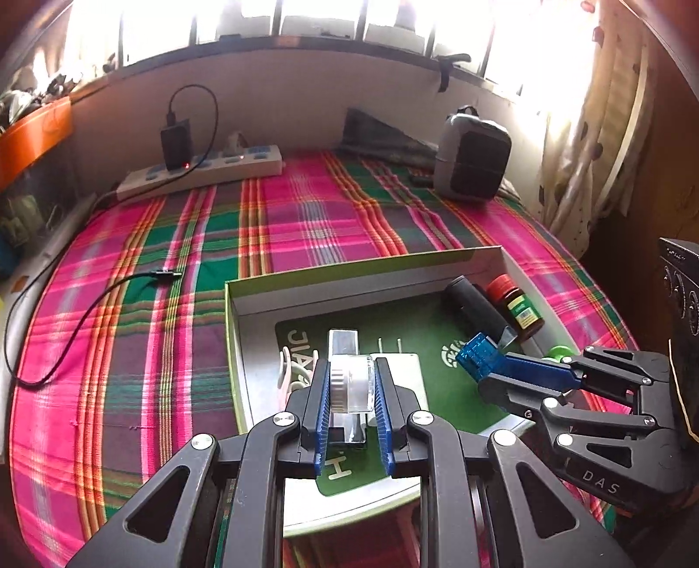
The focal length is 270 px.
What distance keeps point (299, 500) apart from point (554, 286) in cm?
34.4

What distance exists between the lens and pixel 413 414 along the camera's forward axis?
0.255 feet

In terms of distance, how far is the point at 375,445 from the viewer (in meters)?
0.135

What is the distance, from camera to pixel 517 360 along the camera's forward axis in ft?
0.467

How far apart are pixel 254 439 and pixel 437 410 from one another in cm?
12.4

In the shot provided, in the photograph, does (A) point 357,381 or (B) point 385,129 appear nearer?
(A) point 357,381

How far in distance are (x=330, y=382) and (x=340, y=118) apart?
0.452 m

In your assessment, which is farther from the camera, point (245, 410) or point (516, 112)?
point (516, 112)

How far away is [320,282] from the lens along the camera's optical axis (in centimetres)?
18.3

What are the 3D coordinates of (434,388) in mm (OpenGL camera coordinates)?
(56, -60, -163)

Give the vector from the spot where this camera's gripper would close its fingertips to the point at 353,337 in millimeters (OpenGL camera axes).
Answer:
(3, 9, -39)

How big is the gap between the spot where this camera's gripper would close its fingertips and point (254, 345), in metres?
0.072

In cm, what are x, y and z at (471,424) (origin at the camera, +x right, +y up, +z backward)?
(7.9, -8.2, -14.7)

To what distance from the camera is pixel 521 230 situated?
0.348 meters

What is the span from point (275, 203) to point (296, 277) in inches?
6.13

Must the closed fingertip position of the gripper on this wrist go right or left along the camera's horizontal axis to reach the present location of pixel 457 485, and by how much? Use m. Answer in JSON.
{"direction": "right", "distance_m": 0.026}

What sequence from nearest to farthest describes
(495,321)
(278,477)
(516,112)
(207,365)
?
1. (278,477)
2. (207,365)
3. (495,321)
4. (516,112)

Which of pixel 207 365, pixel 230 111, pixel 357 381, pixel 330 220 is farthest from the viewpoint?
pixel 230 111

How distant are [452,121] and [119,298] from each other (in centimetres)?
43.0

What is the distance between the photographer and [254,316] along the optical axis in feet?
0.596

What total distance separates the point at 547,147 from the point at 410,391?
2.055ft

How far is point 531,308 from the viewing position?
0.182 m

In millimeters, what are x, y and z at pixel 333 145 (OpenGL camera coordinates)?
(-28, 275, -432)

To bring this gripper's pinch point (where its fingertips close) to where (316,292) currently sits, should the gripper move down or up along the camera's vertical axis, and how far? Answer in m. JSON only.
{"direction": "up", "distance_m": 0.038}

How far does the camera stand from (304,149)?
42.3 cm

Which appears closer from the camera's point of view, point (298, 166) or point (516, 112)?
point (298, 166)

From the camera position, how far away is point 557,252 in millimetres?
328
